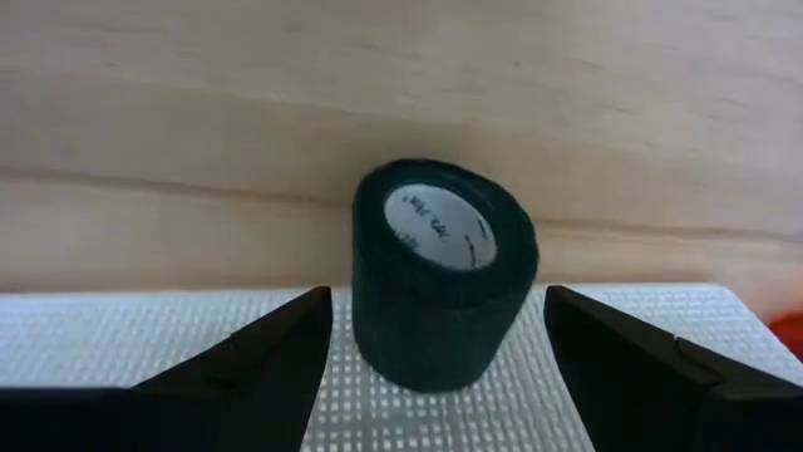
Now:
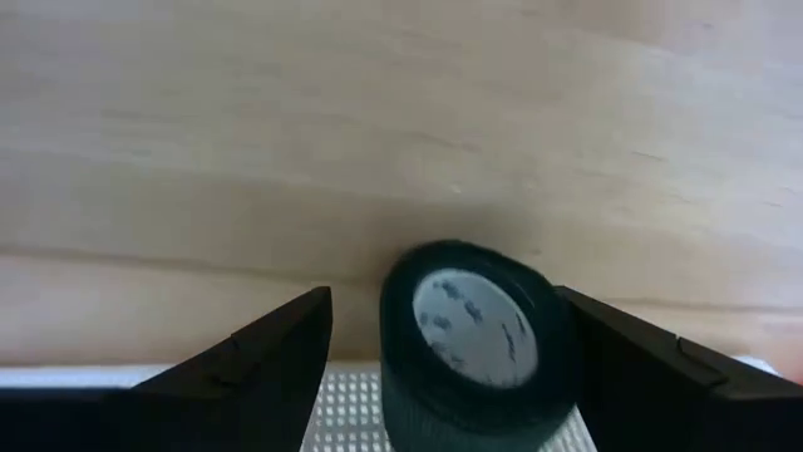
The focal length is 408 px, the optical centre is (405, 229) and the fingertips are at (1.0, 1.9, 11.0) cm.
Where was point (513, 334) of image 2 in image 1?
[475, 241]
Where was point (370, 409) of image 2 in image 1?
[343, 327]
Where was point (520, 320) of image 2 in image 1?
[480, 223]
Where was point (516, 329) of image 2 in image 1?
[477, 233]
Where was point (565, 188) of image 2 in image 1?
[514, 102]
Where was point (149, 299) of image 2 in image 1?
[135, 224]
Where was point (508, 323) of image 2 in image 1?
[471, 233]
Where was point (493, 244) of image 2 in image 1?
[453, 161]
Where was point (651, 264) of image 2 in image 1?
[607, 183]
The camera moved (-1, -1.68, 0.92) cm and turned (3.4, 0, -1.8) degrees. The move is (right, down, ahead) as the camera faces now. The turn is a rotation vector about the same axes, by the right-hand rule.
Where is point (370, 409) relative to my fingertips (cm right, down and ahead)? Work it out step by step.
Match in image 1: (343, 327)
Lens distortion: small
With the camera's turn undone = (343, 327) rotated by (-3.4, 0, 1.8) degrees = (339, 351)
Shift in y = 351 - 409 = -58 px
Pixels from centre = 351 - 229 = 122 px
Depth = (focal length * move down - pixels from centre * move ahead) / shift = (408 * (-1.68) - 122 * 0.92) / (-58) = (-685.44 - 112.24) / (-58) = -797.68 / (-58) = 13.8 cm
Right of the camera = (x - centre x) * depth / focal length = (370 - 405) * 13.8 / 408 = -1.2 cm
Down from the camera = (y - centre y) * depth / focal length = (409 - 229) * 13.8 / 408 = 6.1 cm
From the fingertips = (right, down, depth) - fingertips = (-1.2, 6.1, 13.8) - (1.0, 1.9, 11.0) = (-2.2, 4.2, 2.8) cm
Between the fingers? no
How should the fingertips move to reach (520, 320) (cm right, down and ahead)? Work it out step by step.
Match in image 1: (480, 223)
Lens distortion: small
With the camera's turn undone = (480, 223) rotated by (-3.4, 0, 1.8) degrees = (480, 250)
Shift in y = 250 - 320 = -70 px
Pixels from centre = 250 - 229 = 21 px
Depth = (focal length * move down - pixels from centre * move ahead) / shift = (408 * (-1.68) - 21 * 0.92) / (-70) = (-685.44 - 19.32) / (-70) = -704.76 / (-70) = 10.1 cm
Right of the camera = (x - centre x) * depth / focal length = (520 - 405) * 10.1 / 408 = 2.8 cm
Down from the camera = (y - centre y) * depth / focal length = (320 - 229) * 10.1 / 408 = 2.3 cm
From the fingertips = (right, down, depth) - fingertips = (2.8, 2.3, 10.1) - (1.0, 1.9, 11.0) = (1.8, 0.4, -0.9) cm
Between the fingers? yes
